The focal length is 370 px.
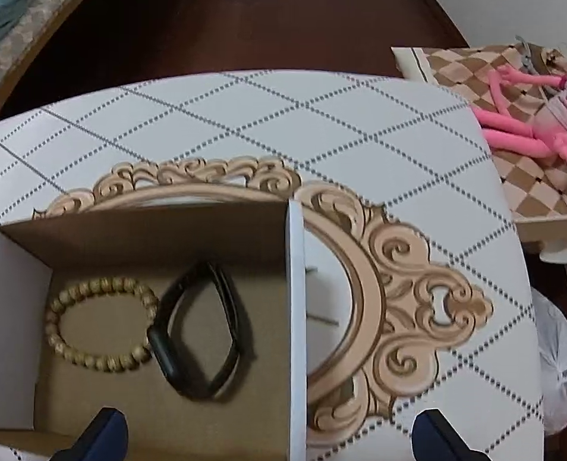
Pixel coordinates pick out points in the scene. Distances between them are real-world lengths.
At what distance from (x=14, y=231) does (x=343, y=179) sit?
21.9 centimetres

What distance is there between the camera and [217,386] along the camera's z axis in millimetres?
181

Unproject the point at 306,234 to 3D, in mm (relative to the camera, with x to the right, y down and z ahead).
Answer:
(15, 2, 239)

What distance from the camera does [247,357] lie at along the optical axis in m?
0.20

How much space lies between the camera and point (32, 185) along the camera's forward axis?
27.1cm

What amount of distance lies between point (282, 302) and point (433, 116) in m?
0.22

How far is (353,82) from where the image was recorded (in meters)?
0.31

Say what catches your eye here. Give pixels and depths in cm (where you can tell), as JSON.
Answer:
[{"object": "pink plush toy", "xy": [551, 103], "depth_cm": 52.2}, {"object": "black band watch", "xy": [207, 335]}, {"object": "wooden bead bracelet", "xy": [102, 325]}, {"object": "table", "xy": [211, 114], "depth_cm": 29.5}]

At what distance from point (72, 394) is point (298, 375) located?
0.517ft

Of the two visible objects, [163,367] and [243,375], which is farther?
[243,375]

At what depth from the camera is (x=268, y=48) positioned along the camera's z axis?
1079 millimetres

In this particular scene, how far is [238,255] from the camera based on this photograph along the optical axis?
208mm

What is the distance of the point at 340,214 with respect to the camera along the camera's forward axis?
24.6 cm

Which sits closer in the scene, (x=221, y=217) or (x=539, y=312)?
(x=221, y=217)

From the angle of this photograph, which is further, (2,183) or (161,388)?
(2,183)

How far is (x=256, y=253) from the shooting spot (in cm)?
20.7

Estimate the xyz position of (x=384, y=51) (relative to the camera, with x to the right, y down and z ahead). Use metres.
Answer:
(0.328, -0.608, 1.085)

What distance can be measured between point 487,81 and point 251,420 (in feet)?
2.54
